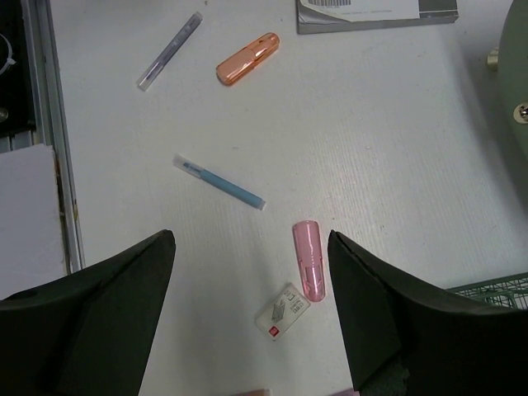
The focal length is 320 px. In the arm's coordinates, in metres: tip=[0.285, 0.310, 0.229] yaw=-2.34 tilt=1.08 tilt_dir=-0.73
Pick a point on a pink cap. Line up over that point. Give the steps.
Pink cap: at (307, 238)
Spot straight below the gripper: (273, 253)
Gap right in the picture: about 0.036 m
Gap up in the picture: about 0.016 m
Picture right, in the arm's axes = (cos(yaw), sin(yaw)) = (cos(-2.34), sin(-2.34)) = (-0.696, -0.718)
Picture up, in the arm's axes = (-sin(yaw), cos(yaw)) = (0.718, -0.696)
Move = gap right * picture right + gap up * picture up = 0.036 * (-0.696, -0.718) + 0.016 * (0.718, -0.696) = (-0.014, -0.037) m
New position = tip + move = (0.285, 0.310) + (-0.014, -0.037) = (0.271, 0.273) m
Distance to move = sqrt((-0.014)^2 + (-0.037)^2) = 0.040 m
Lined up to begin with (within 0.02 m)? 0.040 >= 0.02, so no
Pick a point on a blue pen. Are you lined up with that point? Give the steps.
Blue pen: at (180, 162)
Spot straight below the gripper: (273, 253)
Gap right in the picture: about -0.110 m
Gap up in the picture: about 0.105 m
Picture right, in the arm's axes = (cos(yaw), sin(yaw)) = (cos(-2.34), sin(-2.34)) = (-0.696, -0.718)
Picture up, in the arm's axes = (-sin(yaw), cos(yaw)) = (0.718, -0.696)
Move = gap right * picture right + gap up * picture up = -0.110 * (-0.696, -0.718) + 0.105 * (0.718, -0.696) = (0.152, 0.006) m
New position = tip + move = (0.285, 0.310) + (0.152, 0.006) = (0.437, 0.316) m
Distance to move = sqrt(0.152^2 + 0.006^2) = 0.152 m
Lined up (within 0.02 m)? 0.152 >= 0.02, so no
